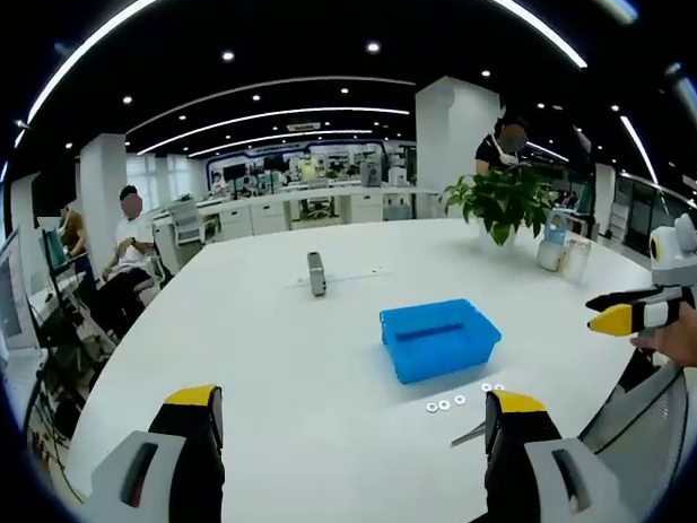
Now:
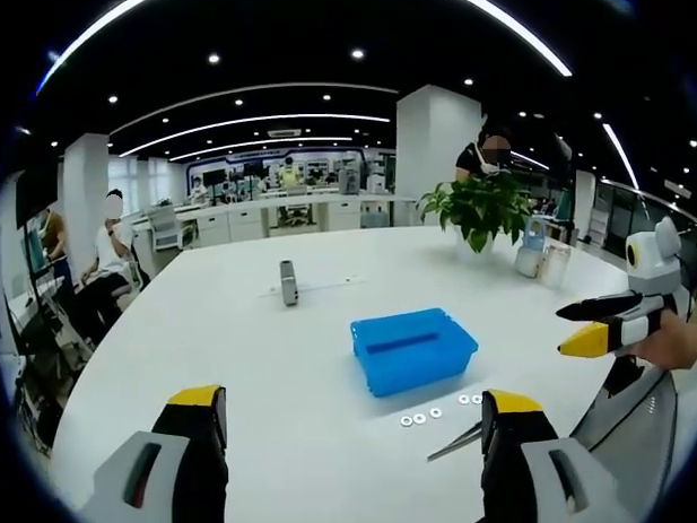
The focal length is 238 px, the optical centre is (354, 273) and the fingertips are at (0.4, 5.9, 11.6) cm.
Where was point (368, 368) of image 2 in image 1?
[396, 356]
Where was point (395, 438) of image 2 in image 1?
[419, 425]
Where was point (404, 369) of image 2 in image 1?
[431, 357]
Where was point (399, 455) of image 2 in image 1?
[421, 442]
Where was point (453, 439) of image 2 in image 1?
[476, 425]
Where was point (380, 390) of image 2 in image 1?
[406, 377]
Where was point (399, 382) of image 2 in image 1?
[425, 369]
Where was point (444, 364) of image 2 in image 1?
[469, 353]
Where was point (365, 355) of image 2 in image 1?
[394, 343]
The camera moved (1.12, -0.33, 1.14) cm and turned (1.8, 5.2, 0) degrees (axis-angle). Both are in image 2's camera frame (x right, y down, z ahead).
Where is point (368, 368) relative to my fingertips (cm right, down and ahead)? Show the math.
In image 1: (396, 356)
Lens distortion: small
With the camera's turn undone = (396, 356) rotated by (-1.8, -5.2, 0) degrees = (374, 363)
Parallax in x = 374 - 368 = 6 px, too small to triangulate
Depth: about 27.7 cm
Right of the camera: about 1.8 cm
Down from the camera: about 11.8 cm
Offset = (right, down, depth) - fingertips = (1.8, 11.8, 27.7) - (0.4, 5.9, 11.6) = (1.4, 5.9, 16.1) cm
Between the fingers? no
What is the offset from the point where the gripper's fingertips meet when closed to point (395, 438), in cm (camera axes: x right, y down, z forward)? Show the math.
In image 1: (419, 425)
Lens distortion: too large to triangulate
Depth: about 23.1 cm
Right of the camera: about 5.0 cm
Down from the camera: about 19.8 cm
Offset = (right, down, depth) - fingertips = (5.0, 19.8, 23.1) - (0.4, 5.9, 11.6) = (4.6, 13.9, 11.5) cm
Between the fingers? no
